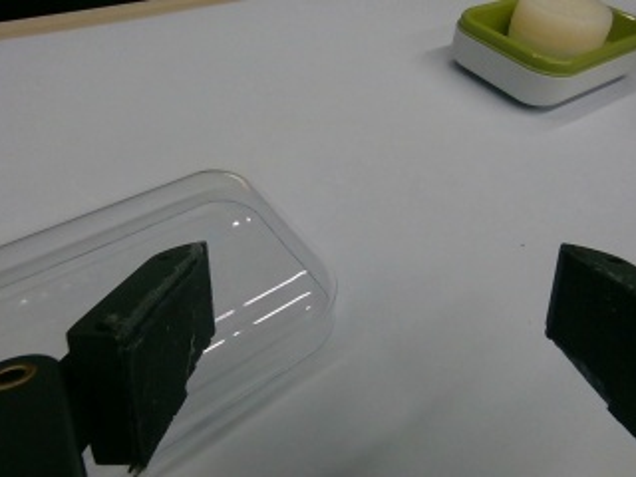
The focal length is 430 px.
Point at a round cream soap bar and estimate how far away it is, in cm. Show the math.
Position in the image: (561, 26)
Opposite edges: (509, 29), (609, 29)
Apparent span = 609 - 509 = 100 px
Real span ~ 6.4 cm
Distance = focal length * real span / apparent span = 430 * 6.4 / 100 = 27.5 cm
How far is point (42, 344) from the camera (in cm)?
16.2
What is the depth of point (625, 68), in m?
0.31
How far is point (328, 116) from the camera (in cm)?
27.1
